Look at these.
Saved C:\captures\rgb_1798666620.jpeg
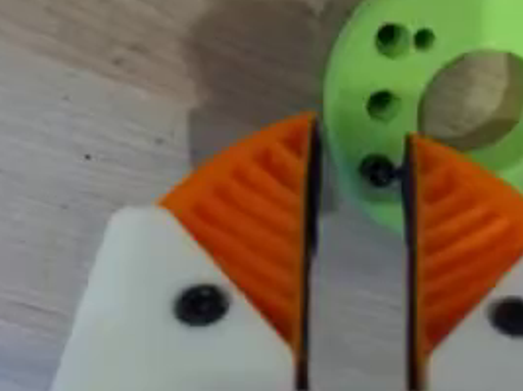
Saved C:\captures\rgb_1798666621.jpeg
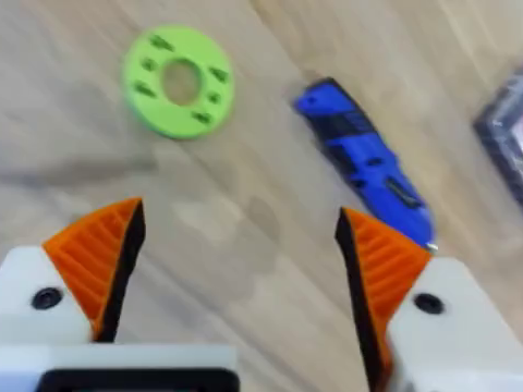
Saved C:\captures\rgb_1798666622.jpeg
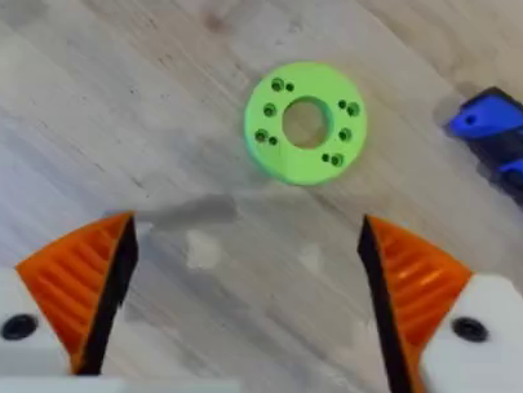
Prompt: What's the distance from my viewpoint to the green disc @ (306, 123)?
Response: 35.4 centimeters

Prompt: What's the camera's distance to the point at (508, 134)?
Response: 34.2 centimeters

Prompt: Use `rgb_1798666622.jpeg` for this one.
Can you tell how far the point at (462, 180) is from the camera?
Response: 37.4 centimeters

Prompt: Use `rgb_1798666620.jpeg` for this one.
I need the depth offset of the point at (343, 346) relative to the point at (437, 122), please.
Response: 3.5 centimeters

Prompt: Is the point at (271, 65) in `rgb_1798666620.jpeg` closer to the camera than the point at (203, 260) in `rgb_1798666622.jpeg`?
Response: Yes

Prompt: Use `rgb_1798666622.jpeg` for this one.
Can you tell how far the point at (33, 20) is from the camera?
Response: 33.4 centimeters

